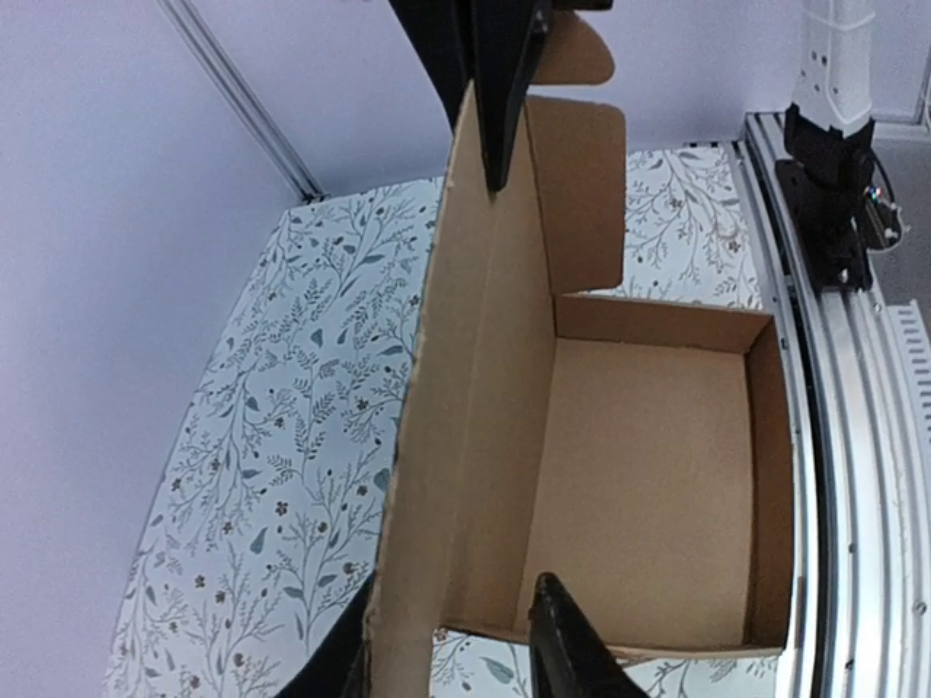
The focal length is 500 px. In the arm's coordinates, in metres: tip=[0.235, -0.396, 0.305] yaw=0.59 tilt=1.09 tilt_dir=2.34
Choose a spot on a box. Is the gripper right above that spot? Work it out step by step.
Box: pixel (592, 439)
Spot straight below the gripper: (592, 631)
Offset right in the image ~ 0.016 m
Offset up in the image ~ 0.150 m
Image right, in the arm's axes = (cos(yaw), sin(yaw)) = (cos(0.59), sin(0.59)) = (0.831, 0.556)
Image up, in the arm's axes = (-sin(yaw), cos(yaw)) = (-0.556, 0.831)
Move = offset right * image right + offset up * image up = 0.016 * (0.831, 0.556) + 0.150 * (-0.556, 0.831) = (-0.070, 0.134) m
Goal = tip + move = (0.235, -0.396) + (-0.070, 0.134) = (0.165, -0.262) m
Length of the move = sqrt((-0.070)**2 + 0.134**2) = 0.151 m
Lined up (within 0.02 m)? 0.151 >= 0.02, so no
